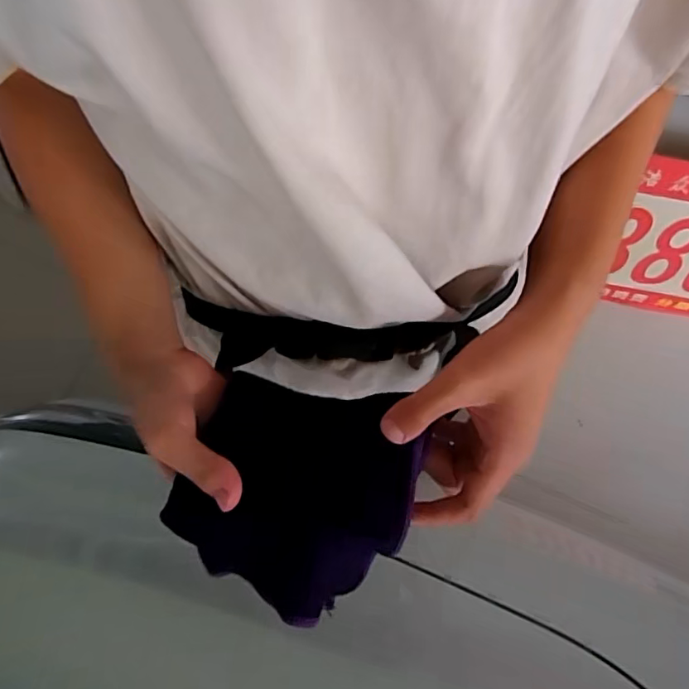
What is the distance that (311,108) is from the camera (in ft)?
0.712

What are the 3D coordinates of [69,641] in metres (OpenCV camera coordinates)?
(-0.621, 0.670, 1.206)

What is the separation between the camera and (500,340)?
314mm

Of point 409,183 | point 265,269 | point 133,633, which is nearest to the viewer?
point 409,183

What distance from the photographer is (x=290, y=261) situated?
0.298 metres

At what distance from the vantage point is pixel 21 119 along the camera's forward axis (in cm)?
35.7

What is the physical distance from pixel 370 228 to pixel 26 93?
0.856 ft

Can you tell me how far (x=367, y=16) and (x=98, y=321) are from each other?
0.858ft

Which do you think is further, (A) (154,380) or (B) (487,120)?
(A) (154,380)

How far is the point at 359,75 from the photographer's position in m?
0.215

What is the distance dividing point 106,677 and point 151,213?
130.9cm

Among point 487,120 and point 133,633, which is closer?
point 487,120

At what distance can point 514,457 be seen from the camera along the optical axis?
31.7cm

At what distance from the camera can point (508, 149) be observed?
0.248 metres

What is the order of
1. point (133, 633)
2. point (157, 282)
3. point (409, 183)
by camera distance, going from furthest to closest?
point (133, 633) → point (157, 282) → point (409, 183)

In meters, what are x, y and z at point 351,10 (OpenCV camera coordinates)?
(0.002, -0.118, 0.189)

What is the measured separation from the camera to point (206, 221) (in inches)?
11.78

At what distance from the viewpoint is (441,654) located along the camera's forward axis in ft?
2.130

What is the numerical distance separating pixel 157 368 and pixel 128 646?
4.157ft

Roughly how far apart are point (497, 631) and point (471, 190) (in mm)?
563

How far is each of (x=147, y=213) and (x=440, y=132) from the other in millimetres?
221

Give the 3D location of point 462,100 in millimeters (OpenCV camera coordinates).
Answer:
(49, -100, 220)

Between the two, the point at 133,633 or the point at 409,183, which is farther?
the point at 133,633
